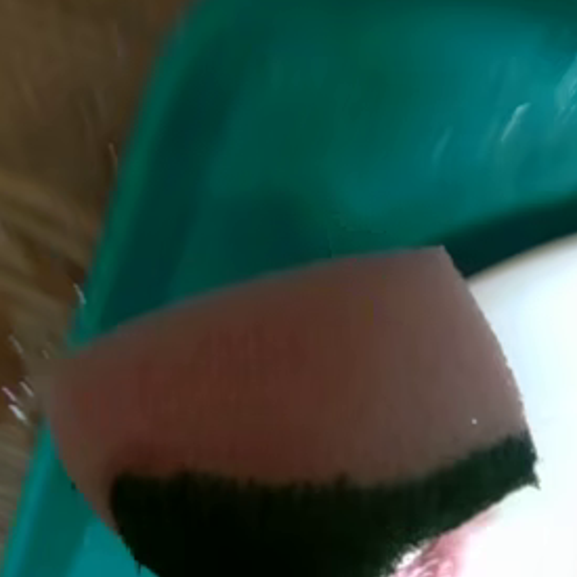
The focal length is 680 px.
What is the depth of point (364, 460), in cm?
6.6
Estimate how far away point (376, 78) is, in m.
0.124
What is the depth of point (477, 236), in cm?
13.0
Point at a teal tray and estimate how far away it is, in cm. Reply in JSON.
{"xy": [473, 87], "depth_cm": 12.2}
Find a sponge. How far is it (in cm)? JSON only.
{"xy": [290, 426], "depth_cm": 6.6}
